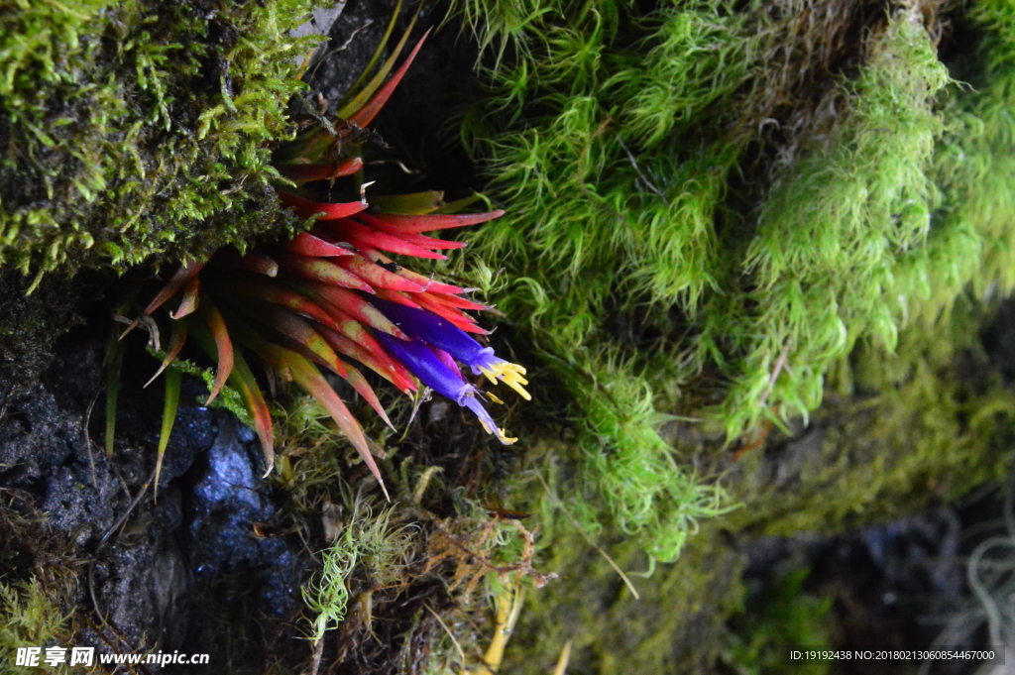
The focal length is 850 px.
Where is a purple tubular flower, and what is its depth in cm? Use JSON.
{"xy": [454, 344], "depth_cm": 18.8}
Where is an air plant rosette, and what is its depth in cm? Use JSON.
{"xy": [335, 293], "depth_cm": 19.1}
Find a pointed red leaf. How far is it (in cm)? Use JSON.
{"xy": [333, 408], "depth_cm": 19.3}
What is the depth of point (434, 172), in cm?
23.7
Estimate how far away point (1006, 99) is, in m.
0.252
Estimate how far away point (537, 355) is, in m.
0.238
